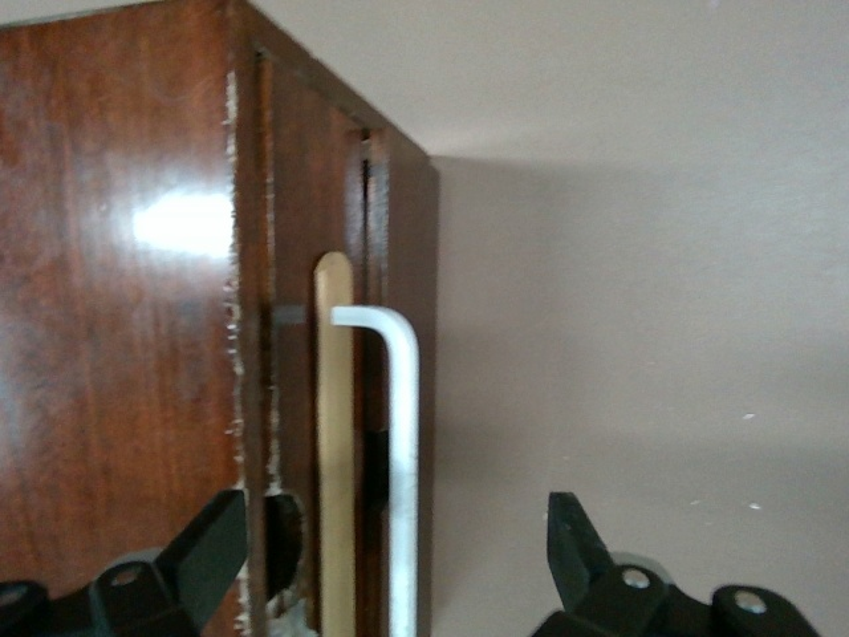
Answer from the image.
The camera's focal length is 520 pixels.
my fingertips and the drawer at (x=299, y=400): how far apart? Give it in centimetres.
About 5.2 centimetres
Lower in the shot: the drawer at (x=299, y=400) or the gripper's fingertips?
The gripper's fingertips
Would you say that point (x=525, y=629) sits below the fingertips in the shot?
Yes
